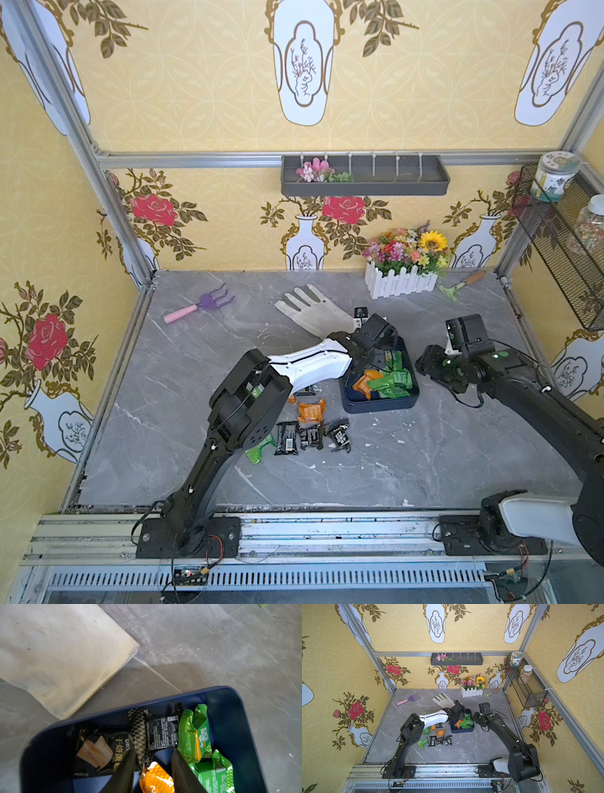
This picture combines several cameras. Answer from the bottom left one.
The orange packet at pixel 157,777 is how far from the camera?

About 11.9 centimetres

sideways offset the orange packet at pixel 157,777 vs gripper

0.6 centimetres to the right

gripper cam: up or down to line up with the orange packet at pixel 157,777?

Down

